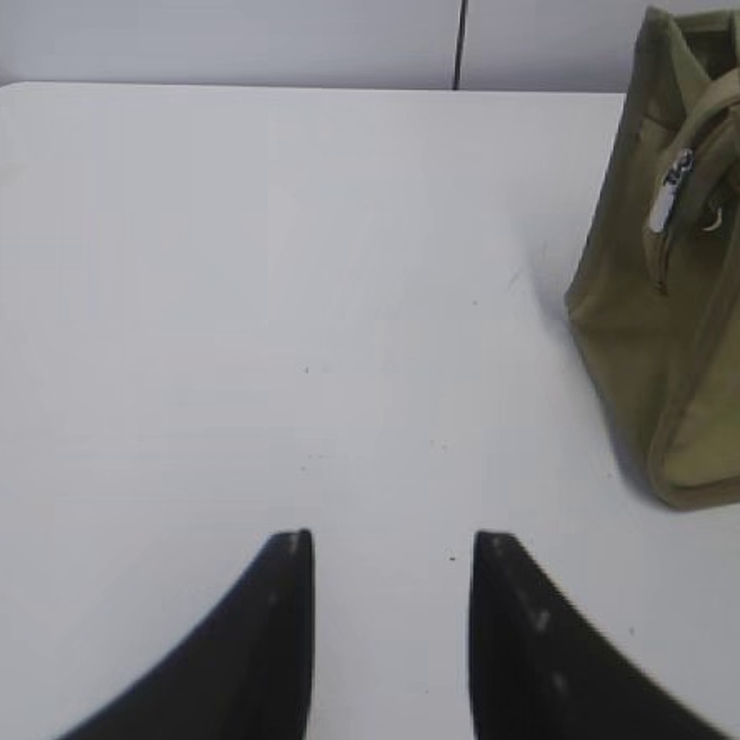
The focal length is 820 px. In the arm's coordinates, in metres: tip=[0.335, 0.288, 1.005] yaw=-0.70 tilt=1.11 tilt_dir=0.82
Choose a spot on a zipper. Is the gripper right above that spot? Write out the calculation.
Zipper: pixel (672, 189)
Spot straight below the gripper: below the image
Gap right in the image ≈ 0.135 m
Gap up in the image ≈ 0.252 m
Image right, in the arm's axes = (cos(yaw), sin(yaw)) = (cos(-0.70), sin(-0.70)) = (0.765, -0.644)
Image up, in the arm's axes = (-sin(yaw), cos(yaw)) = (0.644, 0.765)
Move = gap right · image right + gap up · image up = 0.135 · (0.765, -0.644) + 0.252 · (0.644, 0.765) = (0.266, 0.106) m
Goal = tip + move = (0.335, 0.288) + (0.266, 0.106) = (0.601, 0.394) m
Distance to move = √(0.266² + 0.106²) = 0.286 m
Lined up (within 0.02 m)? 0.286 ≥ 0.02, so no
